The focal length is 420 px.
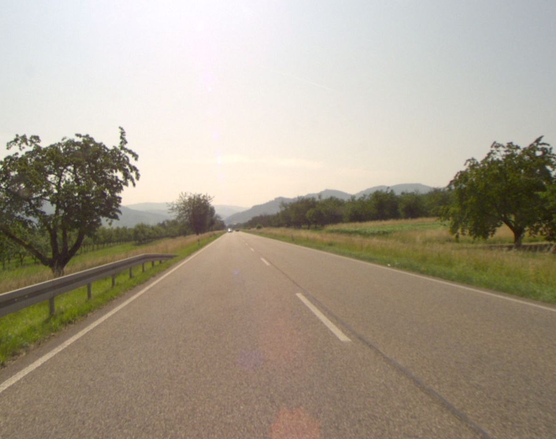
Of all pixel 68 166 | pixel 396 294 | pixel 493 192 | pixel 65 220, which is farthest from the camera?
pixel 493 192

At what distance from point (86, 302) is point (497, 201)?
3470cm

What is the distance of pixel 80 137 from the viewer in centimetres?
1914

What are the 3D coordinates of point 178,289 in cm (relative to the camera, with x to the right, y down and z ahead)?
(-296, 202, 1181)

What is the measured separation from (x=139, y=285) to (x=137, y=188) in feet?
32.3

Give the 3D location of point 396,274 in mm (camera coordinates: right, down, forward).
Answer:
(3608, 1775, 13830)

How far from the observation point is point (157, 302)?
9.58 meters

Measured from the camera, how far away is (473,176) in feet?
104

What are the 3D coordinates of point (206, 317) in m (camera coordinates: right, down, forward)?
(-1.43, 1.89, 7.88)

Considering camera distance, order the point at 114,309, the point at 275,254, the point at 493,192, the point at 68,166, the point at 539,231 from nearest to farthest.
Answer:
the point at 114,309
the point at 68,166
the point at 275,254
the point at 493,192
the point at 539,231

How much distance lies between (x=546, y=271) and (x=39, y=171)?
57.4 feet

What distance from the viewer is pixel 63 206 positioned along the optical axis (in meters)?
15.8

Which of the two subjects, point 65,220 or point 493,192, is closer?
point 65,220

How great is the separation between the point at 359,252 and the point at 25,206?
16715 mm

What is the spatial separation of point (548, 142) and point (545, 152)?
0.70 m

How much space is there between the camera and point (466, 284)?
11006mm

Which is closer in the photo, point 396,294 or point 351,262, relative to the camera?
point 396,294

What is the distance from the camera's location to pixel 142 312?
841cm

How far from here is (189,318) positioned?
788cm

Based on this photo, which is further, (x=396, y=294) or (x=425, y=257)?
(x=425, y=257)

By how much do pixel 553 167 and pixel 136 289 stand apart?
101 feet

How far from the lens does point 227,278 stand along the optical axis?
13.7 metres

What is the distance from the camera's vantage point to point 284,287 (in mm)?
11630
